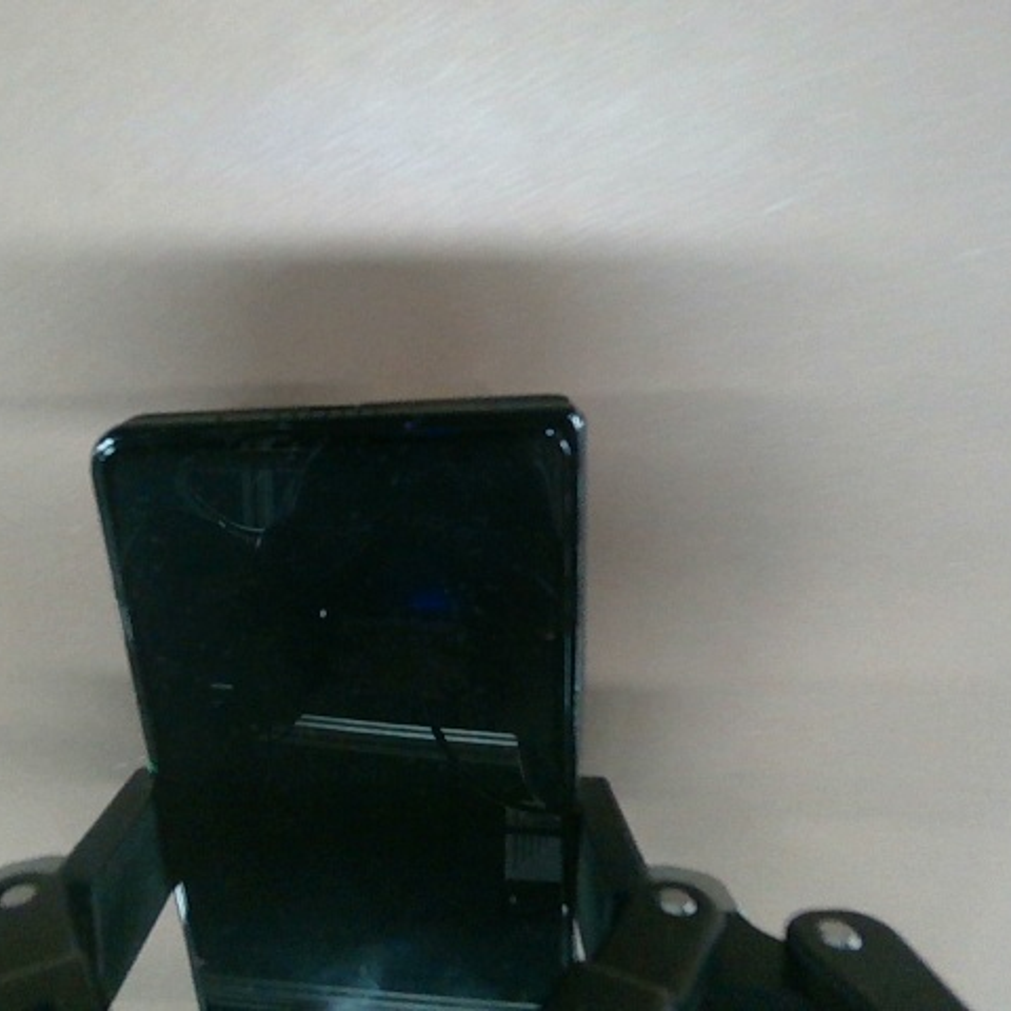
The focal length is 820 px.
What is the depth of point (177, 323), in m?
0.15
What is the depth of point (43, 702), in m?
0.18
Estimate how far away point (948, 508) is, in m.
0.16
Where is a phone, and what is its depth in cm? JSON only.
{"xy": [346, 580], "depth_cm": 12.1}
